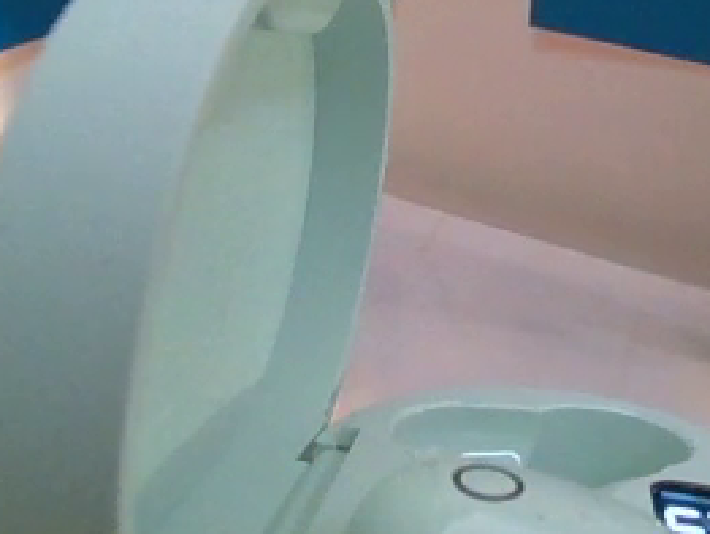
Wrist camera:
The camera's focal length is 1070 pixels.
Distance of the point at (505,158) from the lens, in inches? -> 32.6 in
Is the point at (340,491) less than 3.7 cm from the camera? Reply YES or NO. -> NO
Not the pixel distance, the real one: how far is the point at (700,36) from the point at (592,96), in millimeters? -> 97 mm
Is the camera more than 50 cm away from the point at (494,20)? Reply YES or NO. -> YES
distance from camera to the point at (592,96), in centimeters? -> 75.8 cm
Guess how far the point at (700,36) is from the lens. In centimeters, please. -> 68.9 cm
